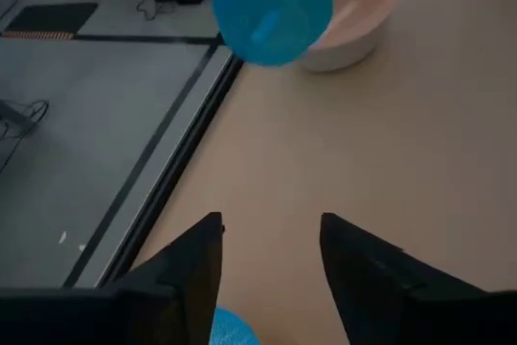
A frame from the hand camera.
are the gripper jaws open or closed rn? The gripper jaws are open.
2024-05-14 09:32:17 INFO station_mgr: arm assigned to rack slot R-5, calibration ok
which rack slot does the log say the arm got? The log says the arm was assigned to rack slot R-5.
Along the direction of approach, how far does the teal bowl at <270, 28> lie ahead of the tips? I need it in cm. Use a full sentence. The along-axis distance from the fingertips to the teal bowl at <270, 28> works out to 21.7 cm.
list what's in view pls Two black gripper fingers, a tan tabletop, blue round objects partly in frame, a pale pinkish round container, and a grey surface with dark edging and thin cables.
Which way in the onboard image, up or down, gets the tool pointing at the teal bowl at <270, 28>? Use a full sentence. The gripper, to aim squarely at the teal bowl at <270, 28>, must move in the image up.
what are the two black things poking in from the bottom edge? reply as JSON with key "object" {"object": "gripper fingers"}
